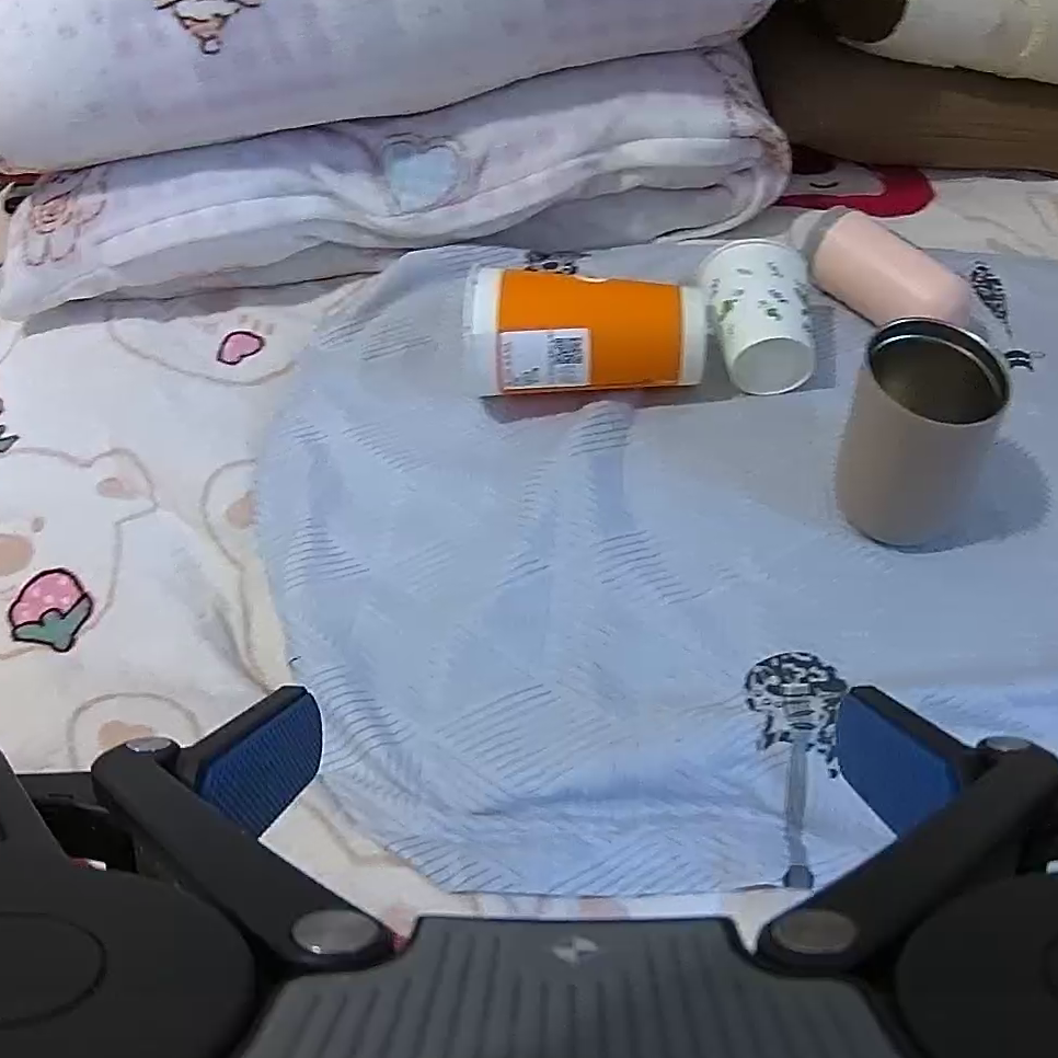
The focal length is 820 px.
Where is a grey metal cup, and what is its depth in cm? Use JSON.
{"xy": [933, 393], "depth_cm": 38.7}
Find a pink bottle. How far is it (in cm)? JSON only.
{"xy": [861, 265], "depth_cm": 50.2}
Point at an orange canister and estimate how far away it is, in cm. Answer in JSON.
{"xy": [538, 330], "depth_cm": 44.9}
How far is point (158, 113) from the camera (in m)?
0.469
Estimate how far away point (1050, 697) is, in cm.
35.3
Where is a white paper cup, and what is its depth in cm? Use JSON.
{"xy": [757, 285], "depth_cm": 47.2}
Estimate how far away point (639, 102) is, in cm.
53.3
